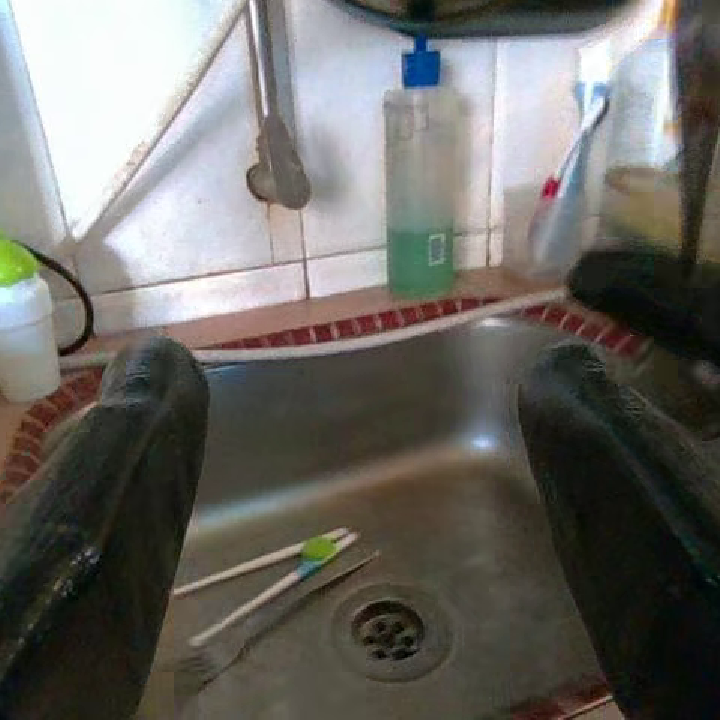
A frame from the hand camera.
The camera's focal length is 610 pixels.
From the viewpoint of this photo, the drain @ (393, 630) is 415 millimeters away.
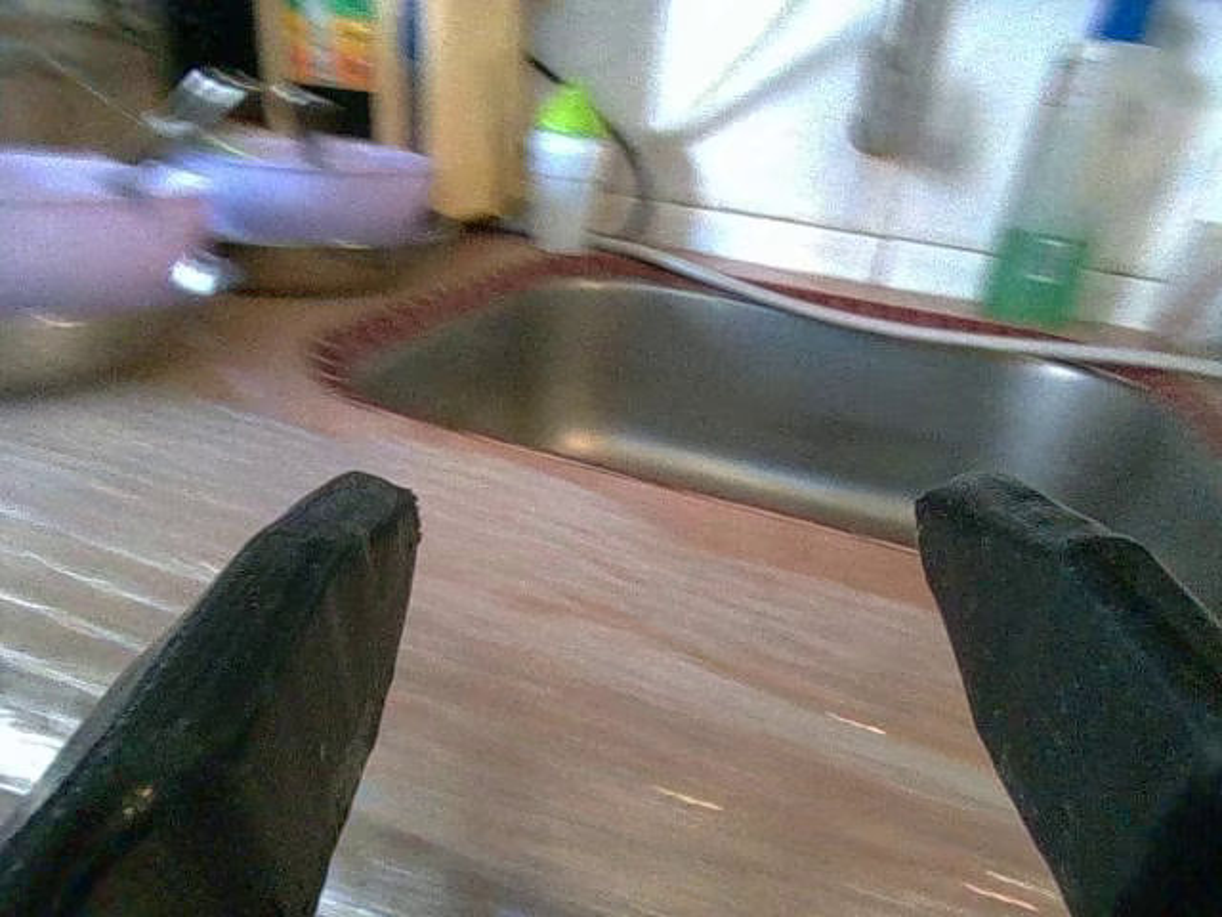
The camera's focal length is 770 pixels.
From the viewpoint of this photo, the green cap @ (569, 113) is 527 millimeters away.
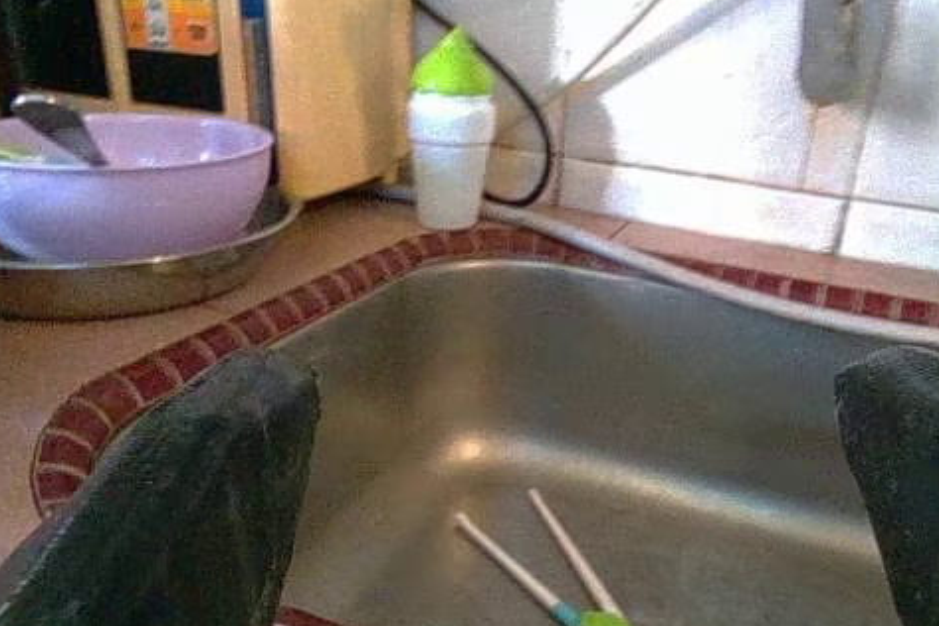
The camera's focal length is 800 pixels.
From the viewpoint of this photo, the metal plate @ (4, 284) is 318 millimeters away.
